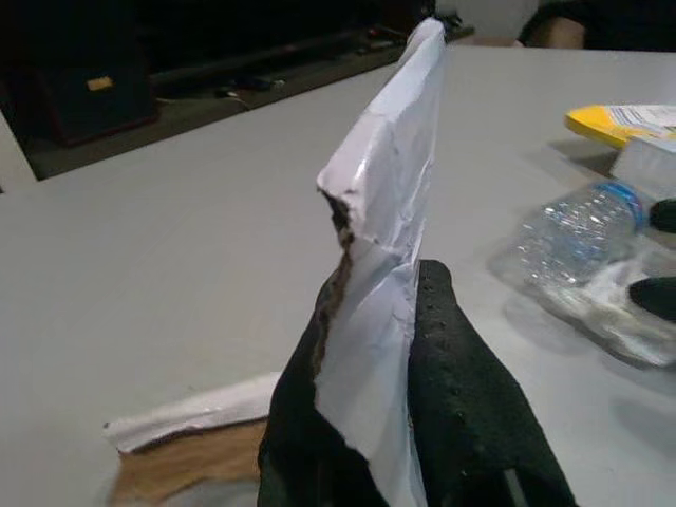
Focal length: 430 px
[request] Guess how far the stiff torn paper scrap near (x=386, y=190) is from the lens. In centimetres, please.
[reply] 6.7 cm.
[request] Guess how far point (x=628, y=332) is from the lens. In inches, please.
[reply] 8.3 in.
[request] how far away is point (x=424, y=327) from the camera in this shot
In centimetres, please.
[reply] 7.0 cm.
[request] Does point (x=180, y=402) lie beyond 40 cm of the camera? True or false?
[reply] False.
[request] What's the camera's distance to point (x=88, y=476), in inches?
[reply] 7.1 in.
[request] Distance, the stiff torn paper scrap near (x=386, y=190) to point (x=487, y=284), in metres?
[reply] 0.223 m.
